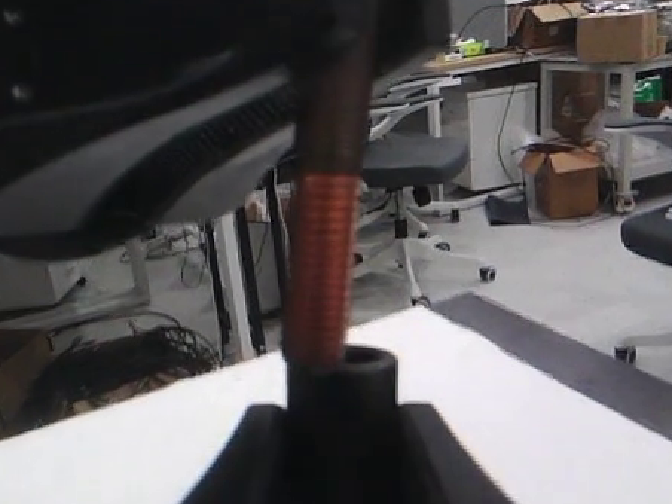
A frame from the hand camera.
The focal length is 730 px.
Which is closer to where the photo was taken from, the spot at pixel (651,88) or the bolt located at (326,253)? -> the bolt located at (326,253)
